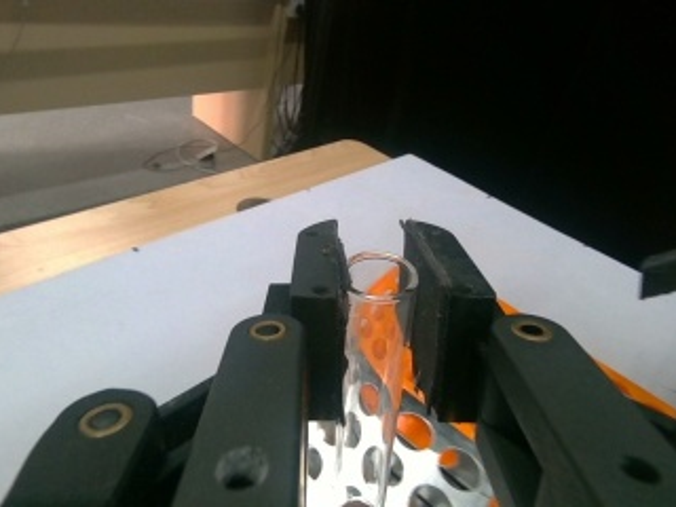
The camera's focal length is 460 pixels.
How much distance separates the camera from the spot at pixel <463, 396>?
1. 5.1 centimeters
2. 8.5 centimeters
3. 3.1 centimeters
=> 2. 8.5 centimeters
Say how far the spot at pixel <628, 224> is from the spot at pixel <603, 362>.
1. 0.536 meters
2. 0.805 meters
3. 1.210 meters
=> 2. 0.805 meters
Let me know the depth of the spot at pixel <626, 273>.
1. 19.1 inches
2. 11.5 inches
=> 1. 19.1 inches
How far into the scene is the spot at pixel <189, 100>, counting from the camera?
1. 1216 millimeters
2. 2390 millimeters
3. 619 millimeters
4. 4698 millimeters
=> 2. 2390 millimeters
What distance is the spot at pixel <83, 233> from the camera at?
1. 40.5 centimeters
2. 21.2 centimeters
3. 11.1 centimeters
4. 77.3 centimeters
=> 1. 40.5 centimeters
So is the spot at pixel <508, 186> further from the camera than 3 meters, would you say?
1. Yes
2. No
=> 2. No
